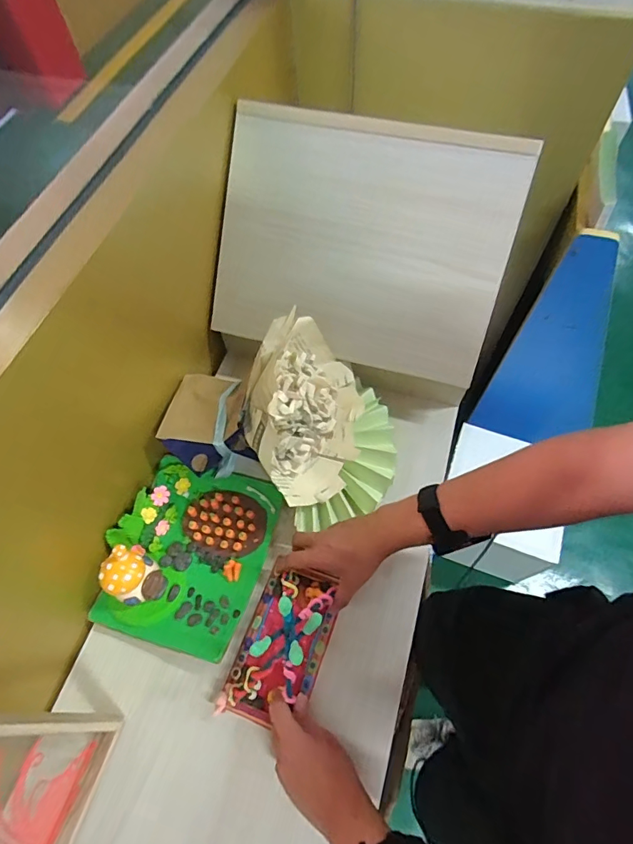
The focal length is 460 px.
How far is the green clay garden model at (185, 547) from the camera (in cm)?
61.3
